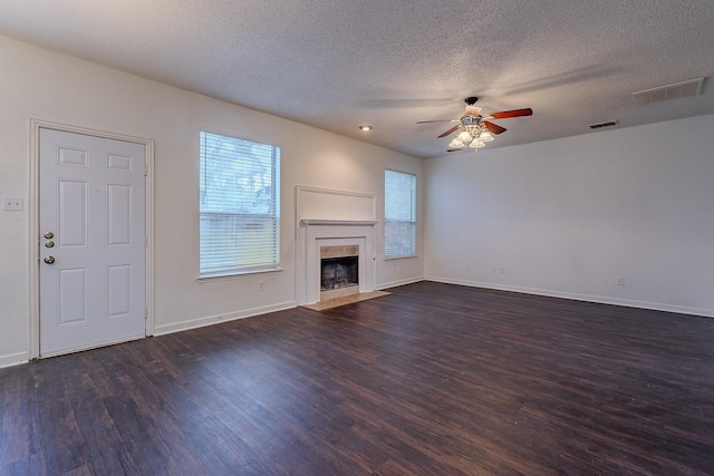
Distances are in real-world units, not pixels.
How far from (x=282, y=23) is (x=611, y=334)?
4.65m

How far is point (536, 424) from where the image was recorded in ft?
6.65

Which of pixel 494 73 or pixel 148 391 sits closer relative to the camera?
pixel 148 391

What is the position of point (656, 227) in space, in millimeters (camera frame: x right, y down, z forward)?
(4528, -152, 4918)

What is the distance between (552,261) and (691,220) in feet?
6.13

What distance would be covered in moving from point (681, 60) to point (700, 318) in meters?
3.52

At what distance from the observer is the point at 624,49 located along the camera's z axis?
9.38ft

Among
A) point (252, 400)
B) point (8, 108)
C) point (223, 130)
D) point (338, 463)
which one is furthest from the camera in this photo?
point (223, 130)

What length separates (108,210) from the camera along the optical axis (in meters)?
3.33

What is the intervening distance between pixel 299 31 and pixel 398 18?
81 centimetres

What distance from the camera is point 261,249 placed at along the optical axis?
15.2 feet

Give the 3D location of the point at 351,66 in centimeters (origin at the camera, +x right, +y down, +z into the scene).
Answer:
(-5, -170, 322)

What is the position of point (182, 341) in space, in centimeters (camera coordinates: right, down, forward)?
(-185, 110, 345)

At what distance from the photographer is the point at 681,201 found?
4.73 metres

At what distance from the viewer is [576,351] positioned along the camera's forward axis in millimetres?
3221

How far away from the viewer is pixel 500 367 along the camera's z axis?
2852mm

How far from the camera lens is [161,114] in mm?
3662

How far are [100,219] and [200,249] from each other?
3.36ft

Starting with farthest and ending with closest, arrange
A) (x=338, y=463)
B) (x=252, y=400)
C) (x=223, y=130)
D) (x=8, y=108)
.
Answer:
(x=223, y=130) > (x=8, y=108) > (x=252, y=400) > (x=338, y=463)

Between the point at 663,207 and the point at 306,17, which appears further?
the point at 663,207

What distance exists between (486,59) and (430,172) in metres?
4.45

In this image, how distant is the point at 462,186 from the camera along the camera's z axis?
695 cm
